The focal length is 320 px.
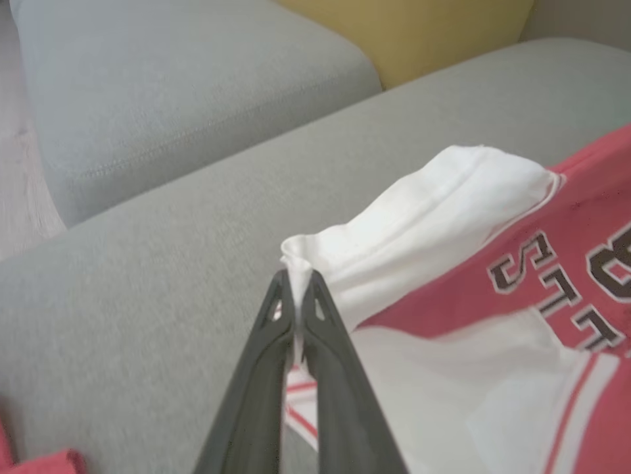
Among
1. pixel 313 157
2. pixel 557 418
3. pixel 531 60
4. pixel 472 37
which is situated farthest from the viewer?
pixel 472 37

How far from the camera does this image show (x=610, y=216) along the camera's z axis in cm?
24.9

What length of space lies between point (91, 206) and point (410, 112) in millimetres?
415

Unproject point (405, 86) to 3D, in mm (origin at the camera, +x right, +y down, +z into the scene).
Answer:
(118, -198, 436)

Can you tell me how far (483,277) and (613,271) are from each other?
92mm

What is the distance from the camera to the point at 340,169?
12.05 inches

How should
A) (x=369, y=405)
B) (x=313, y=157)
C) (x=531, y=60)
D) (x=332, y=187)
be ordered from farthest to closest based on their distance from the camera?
1. (x=531, y=60)
2. (x=313, y=157)
3. (x=332, y=187)
4. (x=369, y=405)

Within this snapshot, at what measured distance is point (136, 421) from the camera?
0.171 m

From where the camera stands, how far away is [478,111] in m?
0.364

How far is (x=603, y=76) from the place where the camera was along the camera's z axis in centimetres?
42.3

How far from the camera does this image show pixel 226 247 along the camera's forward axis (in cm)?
25.0

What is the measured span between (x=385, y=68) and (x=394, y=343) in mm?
579

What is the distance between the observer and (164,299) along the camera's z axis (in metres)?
0.222

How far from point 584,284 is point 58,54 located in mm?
840

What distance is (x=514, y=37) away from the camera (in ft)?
2.140

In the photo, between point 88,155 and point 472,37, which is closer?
point 88,155

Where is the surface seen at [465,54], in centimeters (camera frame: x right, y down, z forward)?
(26.6, -32.4, 58.9)

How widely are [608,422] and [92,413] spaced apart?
284 mm

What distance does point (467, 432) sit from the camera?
163 mm

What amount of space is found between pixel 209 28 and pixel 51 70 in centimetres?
29.0

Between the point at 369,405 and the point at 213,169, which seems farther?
the point at 213,169

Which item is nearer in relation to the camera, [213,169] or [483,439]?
[483,439]

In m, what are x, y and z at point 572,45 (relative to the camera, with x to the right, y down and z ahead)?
(0.403, -0.300, 0.516)
